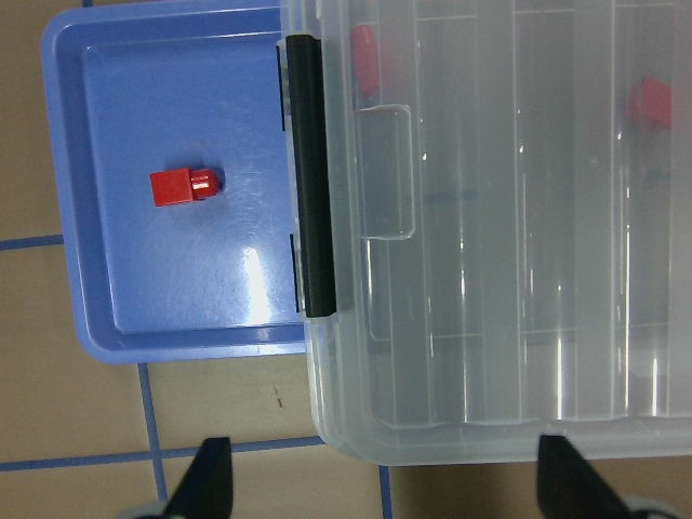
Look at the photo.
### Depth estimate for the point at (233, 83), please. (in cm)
roughly 48.0 cm

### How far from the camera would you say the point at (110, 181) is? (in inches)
roughly 19.5 in

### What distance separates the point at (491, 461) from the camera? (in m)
roughly 0.332 m

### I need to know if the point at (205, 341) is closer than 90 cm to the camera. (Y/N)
Y

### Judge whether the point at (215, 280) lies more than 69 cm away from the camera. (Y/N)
N

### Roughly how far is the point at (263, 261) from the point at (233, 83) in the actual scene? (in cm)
roughly 17.4 cm

